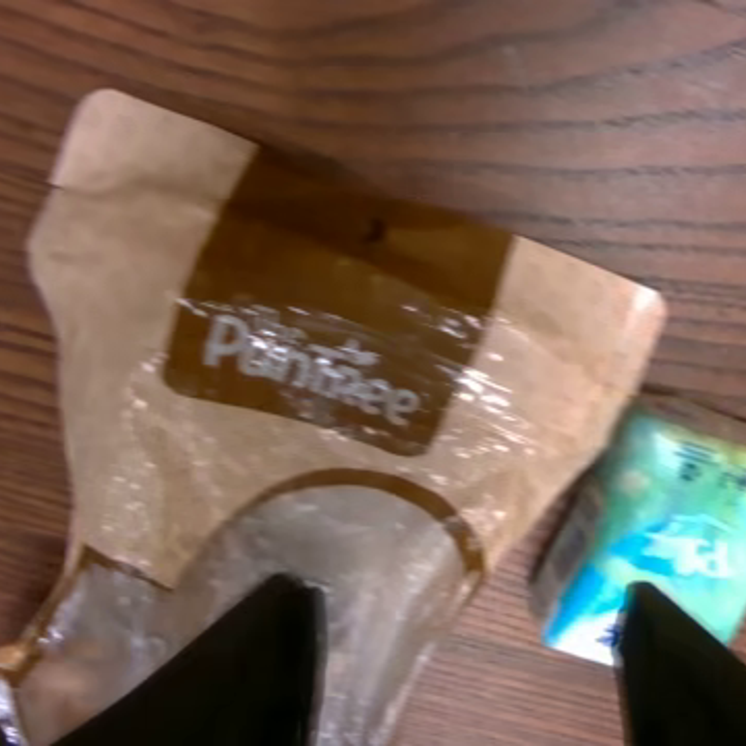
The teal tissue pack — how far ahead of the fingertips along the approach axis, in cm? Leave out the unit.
7.0
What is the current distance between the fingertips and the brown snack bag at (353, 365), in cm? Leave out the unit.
8.5
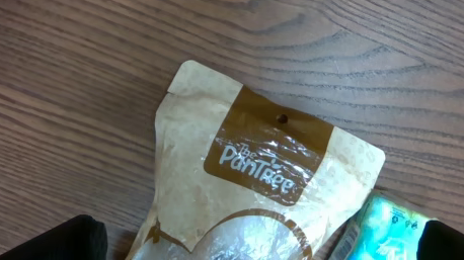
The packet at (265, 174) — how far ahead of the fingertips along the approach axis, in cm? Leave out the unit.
10.9
